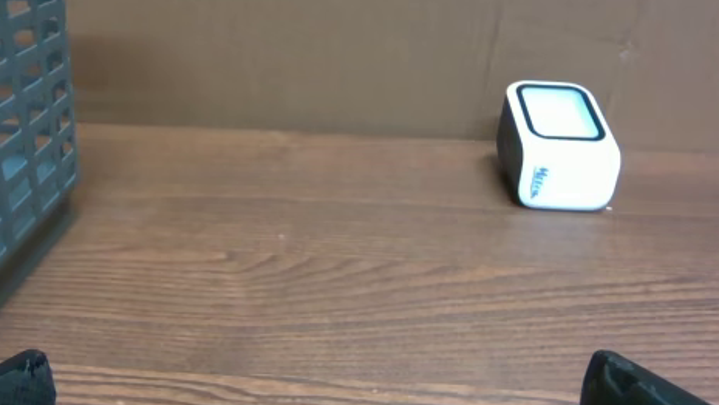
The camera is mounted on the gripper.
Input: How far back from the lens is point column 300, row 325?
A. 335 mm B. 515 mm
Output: A
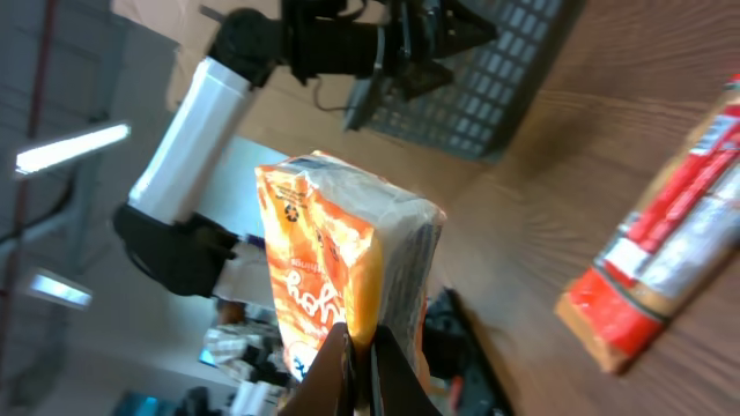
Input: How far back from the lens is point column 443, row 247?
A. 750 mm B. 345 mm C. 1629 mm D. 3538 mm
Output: A
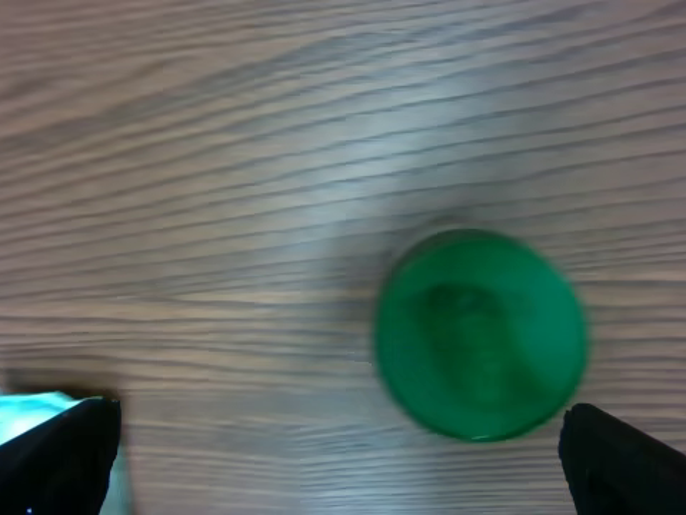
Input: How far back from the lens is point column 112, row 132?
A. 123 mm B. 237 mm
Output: B
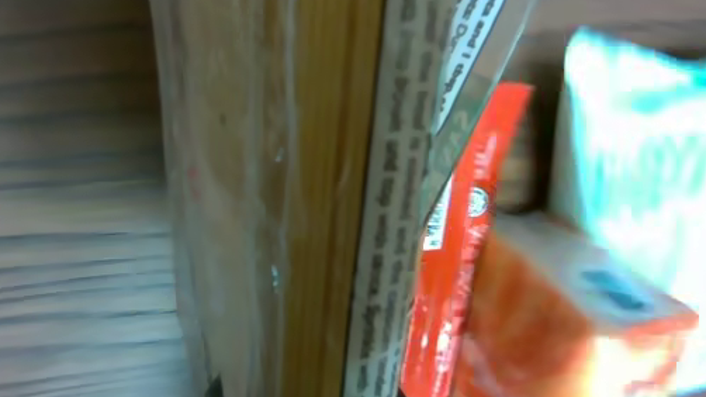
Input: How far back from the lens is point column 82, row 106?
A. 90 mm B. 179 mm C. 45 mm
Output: A
